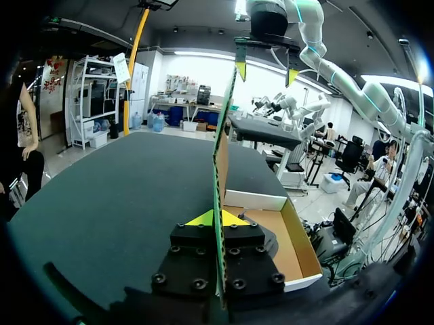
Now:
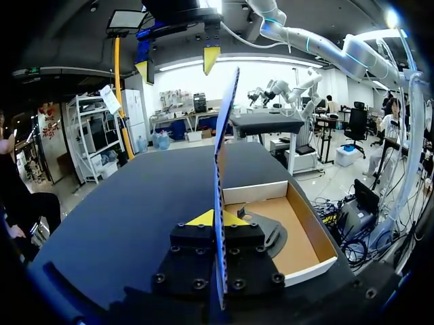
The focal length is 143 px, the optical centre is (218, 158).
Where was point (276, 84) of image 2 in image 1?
[284, 98]
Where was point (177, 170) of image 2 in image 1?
[175, 158]
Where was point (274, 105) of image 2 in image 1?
[274, 117]
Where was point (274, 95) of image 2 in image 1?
[280, 108]
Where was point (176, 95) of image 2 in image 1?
[183, 82]
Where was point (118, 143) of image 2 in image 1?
[113, 114]
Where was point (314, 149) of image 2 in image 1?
[303, 170]
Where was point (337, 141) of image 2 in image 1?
[326, 168]
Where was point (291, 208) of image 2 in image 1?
[284, 223]
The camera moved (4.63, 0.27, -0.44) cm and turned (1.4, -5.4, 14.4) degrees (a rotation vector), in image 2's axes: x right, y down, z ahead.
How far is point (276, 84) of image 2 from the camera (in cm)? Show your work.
Match in image 1: (284, 98)
Lens distortion: too large to triangulate
Depth ≈ 124.2 cm
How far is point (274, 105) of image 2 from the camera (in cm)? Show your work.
Match in image 1: (274, 117)
Lens distortion: too large to triangulate
Depth ≈ 400.1 cm
